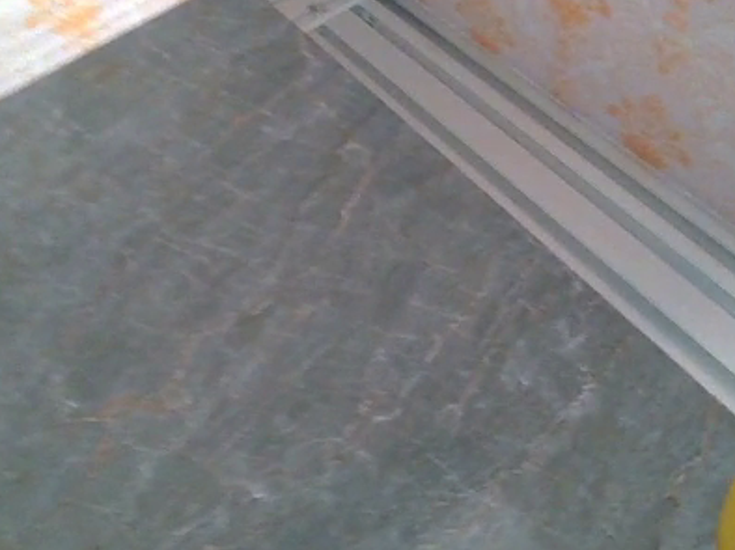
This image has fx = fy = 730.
Q1. What's the camera's distance to the spot at pixel (329, 532)?
A. 17 cm B. 28 cm
A1. B

Q2. Straight-line distance, the spot at pixel (329, 532) to the spot at pixel (17, 243)?
A. 6 cm B. 24 cm C. 12 cm
A2. B

Q3. Measure how far the spot at pixel (258, 252) and the spot at pixel (489, 500) are from each other.
A. 9 cm B. 16 cm
A3. B

Q4. depth check: the spot at pixel (295, 297) vs the spot at pixel (538, 481), which is farther
A. the spot at pixel (538, 481) B. the spot at pixel (295, 297)
A4. B

Q5. Tell me the distance from the camera to the spot at pixel (17, 243).
A. 39 cm B. 83 cm
A5. A

Q6. What's the camera depth reading for the spot at pixel (258, 252)?
A. 51 cm B. 72 cm C. 26 cm D. 36 cm
A6. D

Q7. How far apart are the spot at pixel (640, 247) and the spot at pixel (295, 297) in real space, point to point?
A. 37 cm B. 17 cm C. 25 cm D. 11 cm
A7. B

Q8. Camera distance of the spot at pixel (489, 500)?
A. 28 cm B. 57 cm C. 114 cm
A8. A

